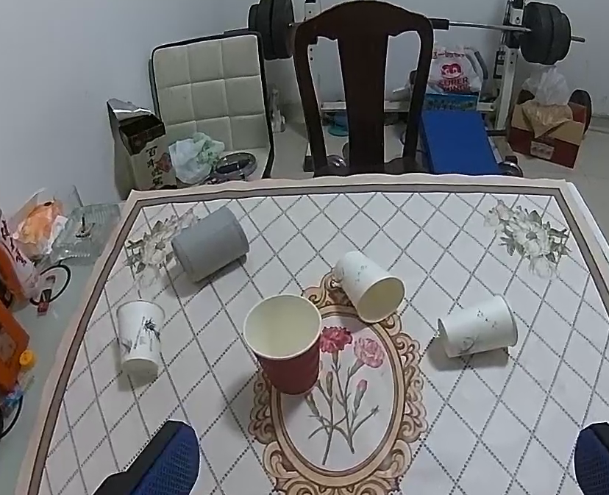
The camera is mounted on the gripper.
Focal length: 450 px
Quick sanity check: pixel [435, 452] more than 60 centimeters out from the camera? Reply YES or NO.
NO

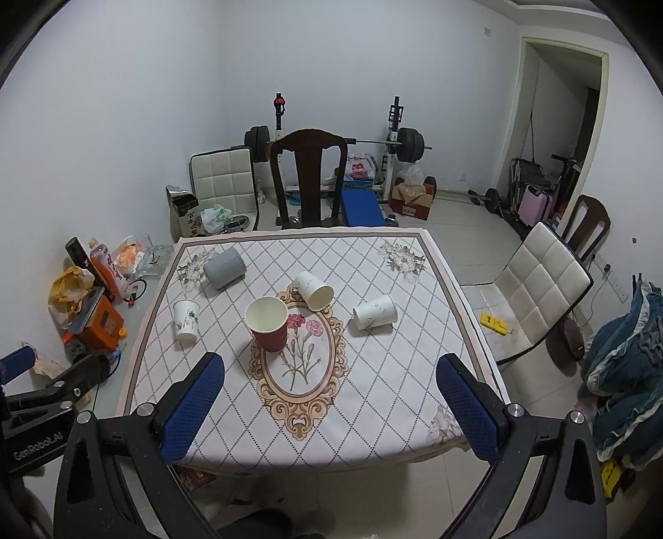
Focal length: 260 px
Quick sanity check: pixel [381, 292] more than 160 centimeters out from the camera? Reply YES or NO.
NO

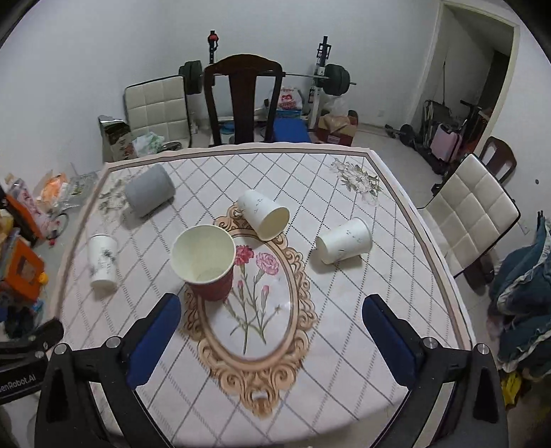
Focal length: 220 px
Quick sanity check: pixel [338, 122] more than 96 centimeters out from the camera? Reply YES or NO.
YES

